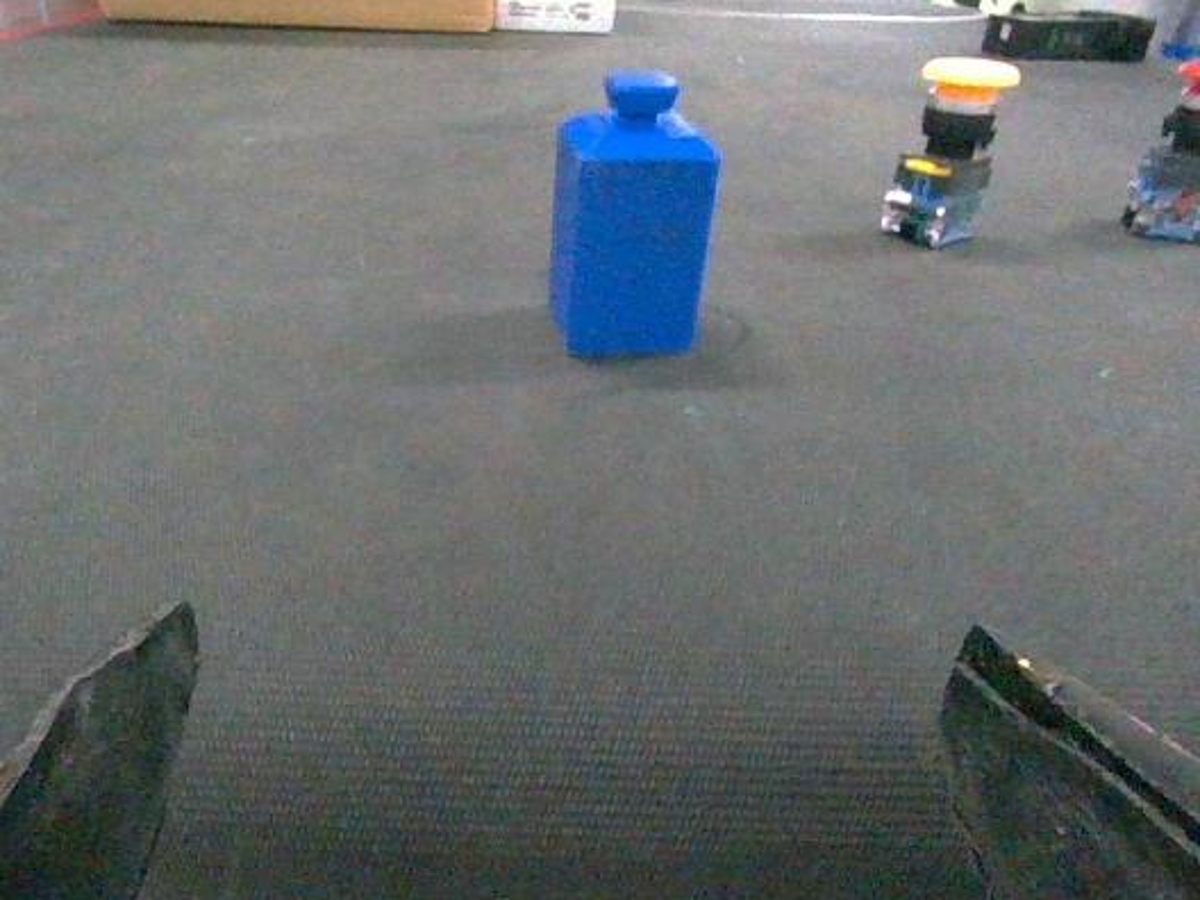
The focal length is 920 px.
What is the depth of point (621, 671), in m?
0.206
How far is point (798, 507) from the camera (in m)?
0.255
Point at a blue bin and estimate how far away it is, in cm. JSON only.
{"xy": [637, 176], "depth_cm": 29.7}
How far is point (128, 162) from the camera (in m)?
0.551
